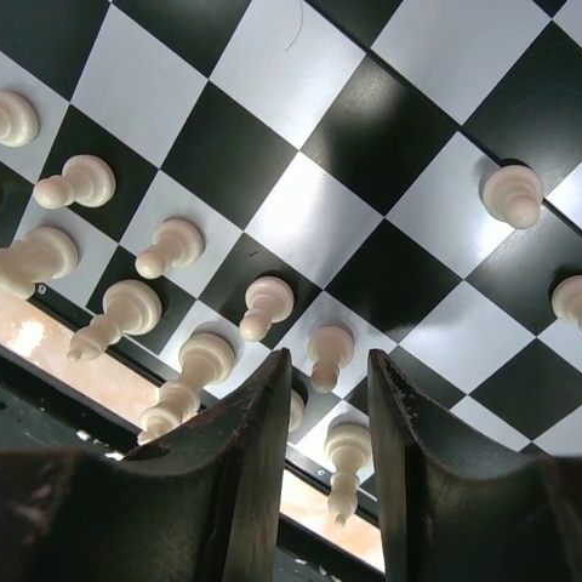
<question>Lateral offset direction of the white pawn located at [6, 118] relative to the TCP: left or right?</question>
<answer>left</answer>
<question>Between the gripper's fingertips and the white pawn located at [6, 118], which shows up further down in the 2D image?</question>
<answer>the gripper's fingertips</answer>
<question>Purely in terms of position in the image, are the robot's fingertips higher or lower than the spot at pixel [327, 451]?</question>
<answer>higher</answer>
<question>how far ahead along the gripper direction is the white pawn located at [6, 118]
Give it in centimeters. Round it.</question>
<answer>5</answer>
